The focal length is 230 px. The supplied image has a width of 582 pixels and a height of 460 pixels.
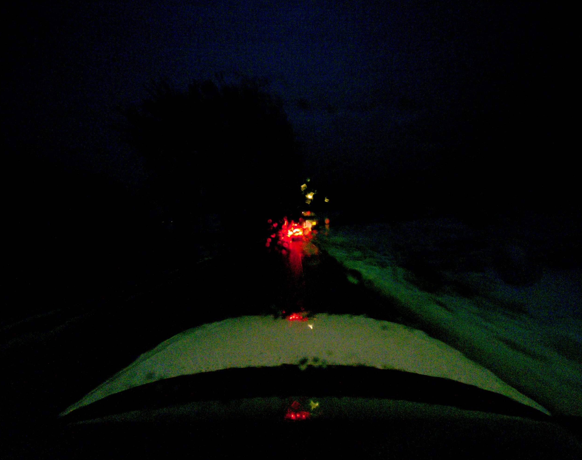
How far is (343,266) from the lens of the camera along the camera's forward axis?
27.0 feet

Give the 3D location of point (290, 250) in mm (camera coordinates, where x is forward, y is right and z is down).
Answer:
(14669, 1, 1321)

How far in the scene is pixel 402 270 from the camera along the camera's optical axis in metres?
7.12

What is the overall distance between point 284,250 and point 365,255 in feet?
17.5

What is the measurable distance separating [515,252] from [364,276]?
26.7ft

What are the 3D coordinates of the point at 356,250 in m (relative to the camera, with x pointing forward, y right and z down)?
(14.44, 4.28, 1.32)

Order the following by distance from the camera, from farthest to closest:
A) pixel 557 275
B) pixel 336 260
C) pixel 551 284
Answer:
pixel 336 260 > pixel 557 275 > pixel 551 284

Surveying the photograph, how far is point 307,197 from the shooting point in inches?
1961

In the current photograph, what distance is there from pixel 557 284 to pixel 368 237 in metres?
24.9

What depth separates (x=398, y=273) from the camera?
677 cm

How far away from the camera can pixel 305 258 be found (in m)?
10.6

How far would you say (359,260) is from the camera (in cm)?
903

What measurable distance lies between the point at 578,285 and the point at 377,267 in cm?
453

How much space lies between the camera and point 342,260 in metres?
9.75

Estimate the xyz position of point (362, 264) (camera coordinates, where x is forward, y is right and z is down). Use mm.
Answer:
(8221, 2644, 1250)

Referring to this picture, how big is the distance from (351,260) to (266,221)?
1669 inches

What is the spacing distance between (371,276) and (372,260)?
363cm

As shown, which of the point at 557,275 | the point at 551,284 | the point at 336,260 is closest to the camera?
the point at 551,284

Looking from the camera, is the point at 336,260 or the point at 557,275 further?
the point at 336,260

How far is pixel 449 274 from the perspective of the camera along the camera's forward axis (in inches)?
280

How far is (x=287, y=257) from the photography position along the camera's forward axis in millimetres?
11136
